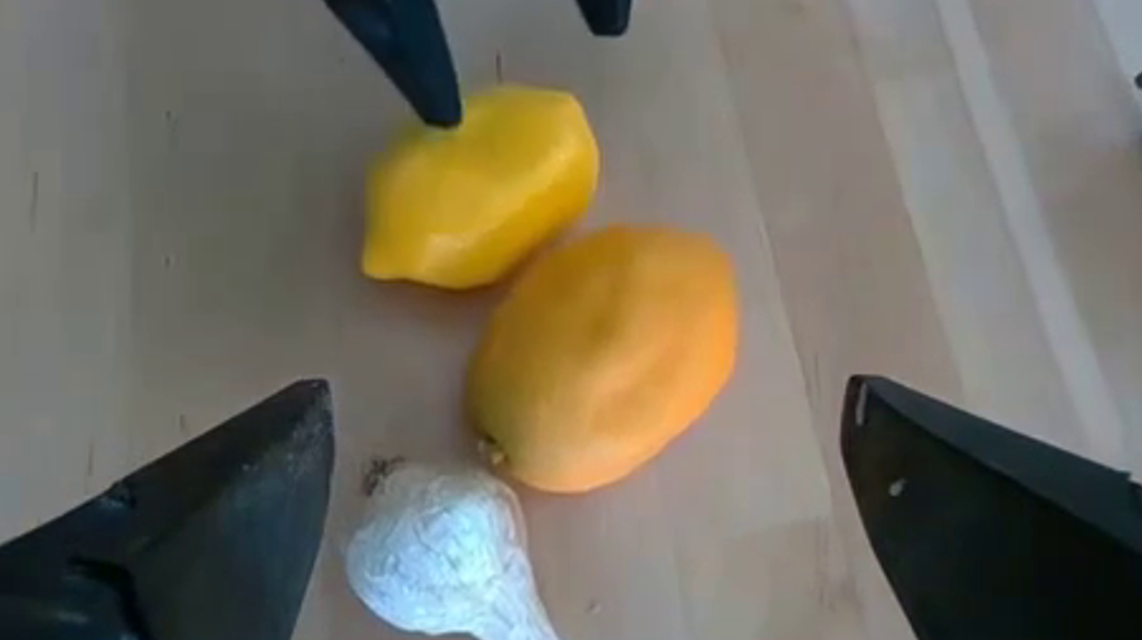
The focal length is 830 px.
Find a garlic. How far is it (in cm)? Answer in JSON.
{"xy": [444, 562], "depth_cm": 18.0}
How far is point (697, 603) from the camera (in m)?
0.217
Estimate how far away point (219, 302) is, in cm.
23.1
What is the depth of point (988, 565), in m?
0.078
